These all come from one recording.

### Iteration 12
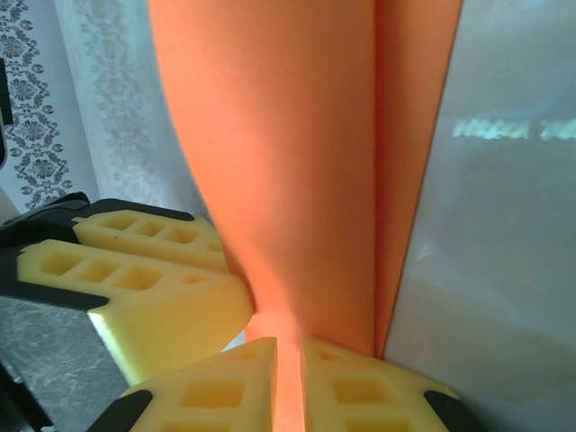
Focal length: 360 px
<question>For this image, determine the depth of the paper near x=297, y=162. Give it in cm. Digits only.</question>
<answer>7.1</answer>
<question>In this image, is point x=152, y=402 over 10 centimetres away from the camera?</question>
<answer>no</answer>

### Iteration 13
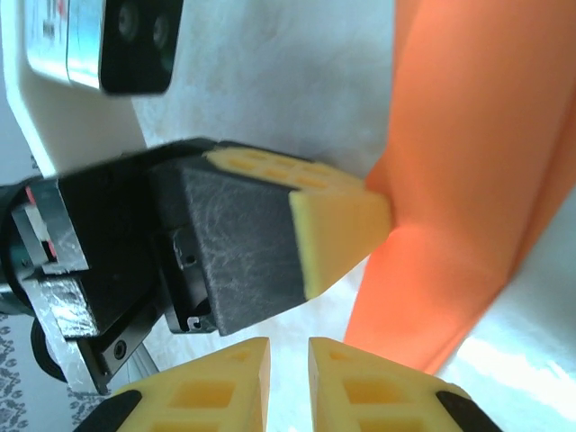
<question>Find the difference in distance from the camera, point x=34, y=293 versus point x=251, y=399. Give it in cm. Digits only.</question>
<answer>2.6</answer>
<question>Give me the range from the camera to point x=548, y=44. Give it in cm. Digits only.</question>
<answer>8.2</answer>
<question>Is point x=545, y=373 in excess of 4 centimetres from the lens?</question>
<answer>yes</answer>
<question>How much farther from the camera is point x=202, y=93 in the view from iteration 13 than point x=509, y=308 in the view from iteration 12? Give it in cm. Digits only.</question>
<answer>18.7</answer>
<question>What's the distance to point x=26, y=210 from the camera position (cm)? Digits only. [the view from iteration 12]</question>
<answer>54.7</answer>
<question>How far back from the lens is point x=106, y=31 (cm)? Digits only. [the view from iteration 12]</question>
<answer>24.1</answer>
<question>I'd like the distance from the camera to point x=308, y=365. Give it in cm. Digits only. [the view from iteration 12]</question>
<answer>7.3</answer>
